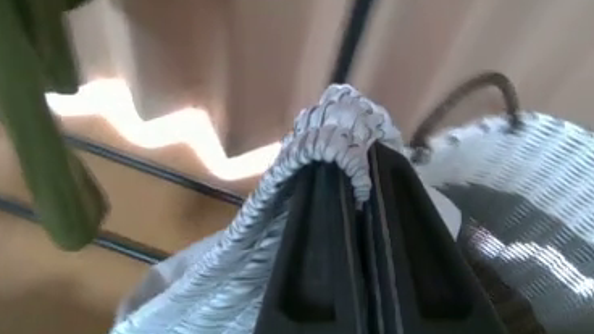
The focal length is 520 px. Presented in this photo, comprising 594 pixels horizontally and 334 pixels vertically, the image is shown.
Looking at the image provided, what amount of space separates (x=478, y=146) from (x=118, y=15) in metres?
0.57

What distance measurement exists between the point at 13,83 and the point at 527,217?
646mm

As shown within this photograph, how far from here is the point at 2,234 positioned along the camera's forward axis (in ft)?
2.79

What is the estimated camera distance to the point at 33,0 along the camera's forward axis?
1.460 ft

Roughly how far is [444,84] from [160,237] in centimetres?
52.2

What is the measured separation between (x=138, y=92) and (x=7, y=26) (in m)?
0.56

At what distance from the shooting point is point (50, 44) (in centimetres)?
50.0

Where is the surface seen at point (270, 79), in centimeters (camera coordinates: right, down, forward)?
(-4.4, -14.6, 88.8)

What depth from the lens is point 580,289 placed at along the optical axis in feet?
2.27

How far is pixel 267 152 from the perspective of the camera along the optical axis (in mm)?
1005

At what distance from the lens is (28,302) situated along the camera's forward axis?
0.80m

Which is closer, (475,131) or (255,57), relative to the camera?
(475,131)

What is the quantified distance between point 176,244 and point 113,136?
245 mm

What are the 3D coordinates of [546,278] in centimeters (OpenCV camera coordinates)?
(36.6, 16.4, 74.3)

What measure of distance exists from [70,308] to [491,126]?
0.66 meters

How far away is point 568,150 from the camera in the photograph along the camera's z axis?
1.972 feet

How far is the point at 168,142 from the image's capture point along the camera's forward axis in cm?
97.4

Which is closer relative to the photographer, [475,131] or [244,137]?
[475,131]

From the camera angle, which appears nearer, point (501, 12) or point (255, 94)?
point (501, 12)

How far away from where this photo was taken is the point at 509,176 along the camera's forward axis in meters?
0.67

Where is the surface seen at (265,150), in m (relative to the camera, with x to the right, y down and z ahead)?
(-0.059, -0.030, 1.004)
